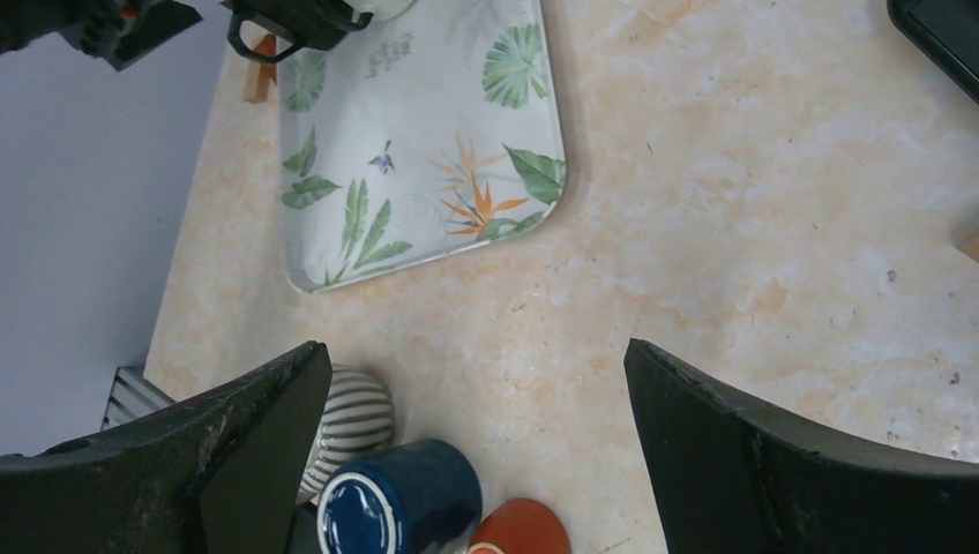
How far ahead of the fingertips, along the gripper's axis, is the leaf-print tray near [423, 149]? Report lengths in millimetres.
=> approximately 289 mm
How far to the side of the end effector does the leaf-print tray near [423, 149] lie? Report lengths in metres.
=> left: 0.054 m
